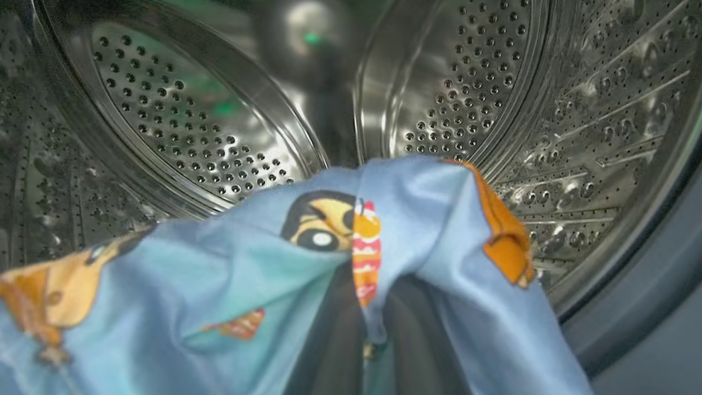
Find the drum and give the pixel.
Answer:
[202,128]

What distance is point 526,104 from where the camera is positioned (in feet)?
1.149

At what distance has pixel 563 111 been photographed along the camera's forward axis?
1.008 ft

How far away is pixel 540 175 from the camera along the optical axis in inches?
13.22

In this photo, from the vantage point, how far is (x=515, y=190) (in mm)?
362

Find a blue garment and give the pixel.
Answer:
(218, 278)

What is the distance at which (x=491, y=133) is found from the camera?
1.242 feet
